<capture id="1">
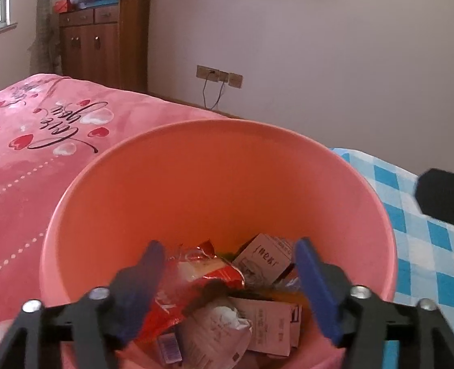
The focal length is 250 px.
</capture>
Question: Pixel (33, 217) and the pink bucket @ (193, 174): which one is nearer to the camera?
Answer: the pink bucket @ (193, 174)

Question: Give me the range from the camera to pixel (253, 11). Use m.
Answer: roughly 1.20 meters

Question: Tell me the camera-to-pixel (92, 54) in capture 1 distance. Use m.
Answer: roughly 1.53 meters

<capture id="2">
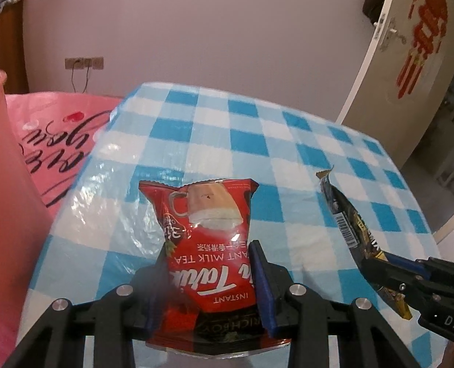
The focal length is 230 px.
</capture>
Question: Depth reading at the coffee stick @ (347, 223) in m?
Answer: roughly 0.15 meters

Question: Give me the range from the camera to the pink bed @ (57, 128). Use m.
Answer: roughly 0.41 meters

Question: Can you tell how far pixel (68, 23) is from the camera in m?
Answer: roughly 0.94 meters

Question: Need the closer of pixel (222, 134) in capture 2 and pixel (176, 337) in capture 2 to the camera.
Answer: pixel (176, 337) in capture 2

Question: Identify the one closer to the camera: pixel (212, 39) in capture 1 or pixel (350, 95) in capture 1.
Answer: pixel (350, 95) in capture 1

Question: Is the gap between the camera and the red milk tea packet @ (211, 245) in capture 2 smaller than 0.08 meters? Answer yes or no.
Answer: no

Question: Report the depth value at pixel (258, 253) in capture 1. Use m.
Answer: roughly 0.25 meters

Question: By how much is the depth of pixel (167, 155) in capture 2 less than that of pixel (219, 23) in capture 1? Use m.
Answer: 1.07 meters

